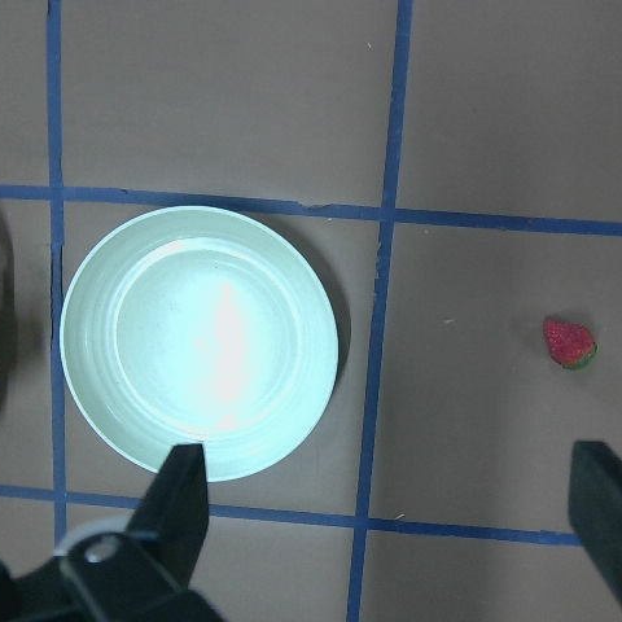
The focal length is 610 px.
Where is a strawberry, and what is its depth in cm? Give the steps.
Position in the image: (570, 342)
Endpoints: (563, 366), (573, 323)
Size in the image = √((573 - 563)² + (366 - 323)²) = 44 px
Real size ≈ 3.0 cm
Distance from the camera = focal length · real size / size in the image = 610 · 3.0 / 44 = 41.6 cm
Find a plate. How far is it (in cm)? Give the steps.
Position in the image: (198, 324)
Endpoints: (61, 318), (335, 365)
Size in the image = √((335 - 61)² + (365 - 318)²) = 278 px
Real size ≈ 19.5 cm
Distance from the camera = focal length · real size / size in the image = 610 · 19.5 / 278 = 42.8 cm
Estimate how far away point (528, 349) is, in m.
0.438
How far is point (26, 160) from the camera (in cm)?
43.0
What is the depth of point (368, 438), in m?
0.456
